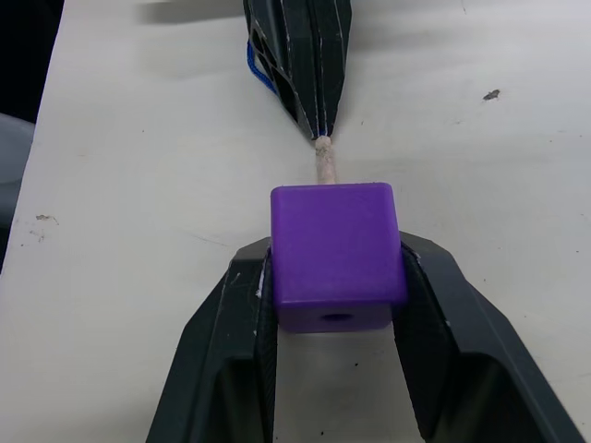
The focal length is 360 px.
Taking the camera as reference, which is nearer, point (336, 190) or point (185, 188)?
point (336, 190)

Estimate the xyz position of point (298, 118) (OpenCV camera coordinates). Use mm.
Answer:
(1, -33, 118)

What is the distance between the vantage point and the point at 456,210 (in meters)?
0.108

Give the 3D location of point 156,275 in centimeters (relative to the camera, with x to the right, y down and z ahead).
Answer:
(-3.9, 1.6, 10.2)

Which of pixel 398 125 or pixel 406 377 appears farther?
pixel 398 125

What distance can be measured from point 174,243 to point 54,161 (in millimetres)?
54

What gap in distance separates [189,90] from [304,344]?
0.096 m

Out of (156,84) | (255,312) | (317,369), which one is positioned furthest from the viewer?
(156,84)

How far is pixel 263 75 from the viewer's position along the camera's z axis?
131mm

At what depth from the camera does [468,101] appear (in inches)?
4.96

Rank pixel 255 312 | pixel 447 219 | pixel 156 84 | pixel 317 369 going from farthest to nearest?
pixel 156 84
pixel 447 219
pixel 317 369
pixel 255 312

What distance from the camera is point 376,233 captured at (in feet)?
0.255

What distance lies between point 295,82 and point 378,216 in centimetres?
5.3

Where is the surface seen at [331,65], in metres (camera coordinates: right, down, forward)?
(0.011, -0.048, 0.111)

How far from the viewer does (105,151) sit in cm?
12.1

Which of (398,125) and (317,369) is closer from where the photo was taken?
(317,369)

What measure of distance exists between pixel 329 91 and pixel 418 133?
34 mm

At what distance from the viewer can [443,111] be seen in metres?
0.124

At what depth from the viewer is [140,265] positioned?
103 millimetres

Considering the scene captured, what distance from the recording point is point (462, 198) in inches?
4.32

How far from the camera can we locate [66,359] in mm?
93

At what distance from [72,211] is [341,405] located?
9.6cm

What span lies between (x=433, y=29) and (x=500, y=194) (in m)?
0.073
